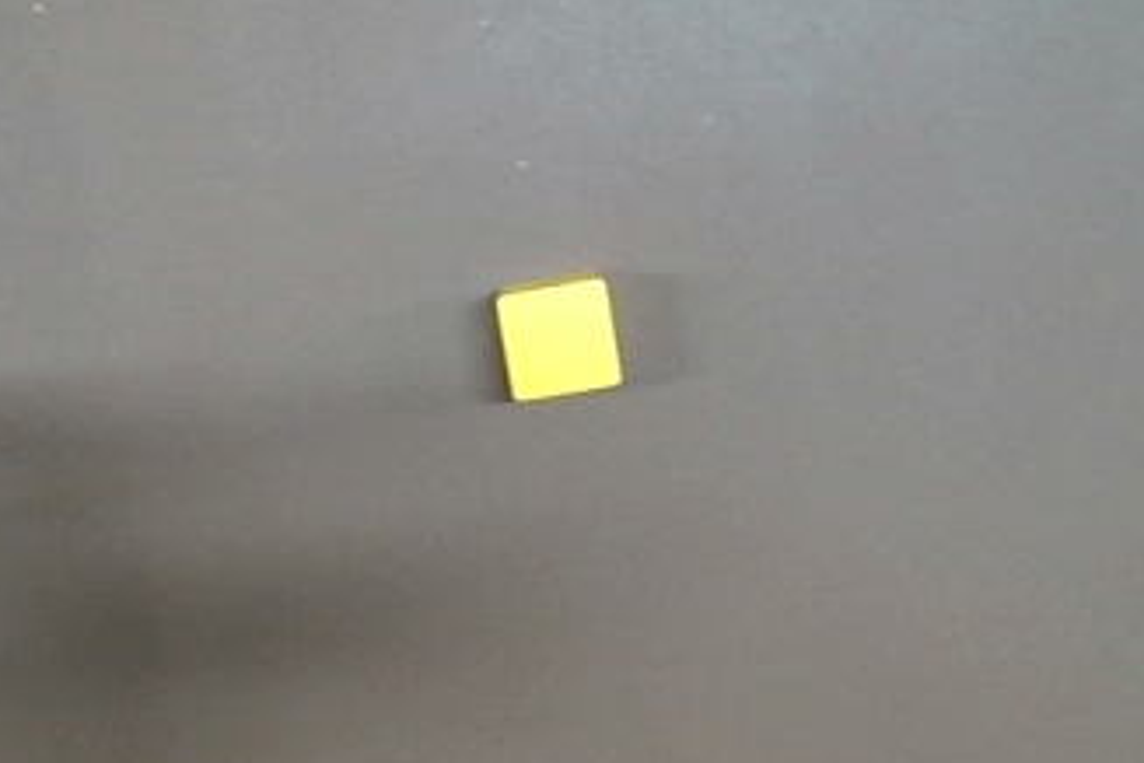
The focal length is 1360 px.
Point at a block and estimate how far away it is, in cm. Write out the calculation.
Pixel: (554, 323)
Edges: (549, 280), (568, 394)
Apparent size = √((568 - 549)² + (394 - 280)²) = 116 px
True size ≈ 5.3 cm
Depth = focal length · true size / apparent size = 1360 · 5.3 / 116 = 62.1 cm
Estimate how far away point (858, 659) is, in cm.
68.0
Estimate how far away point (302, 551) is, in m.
0.692
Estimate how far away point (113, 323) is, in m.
0.677
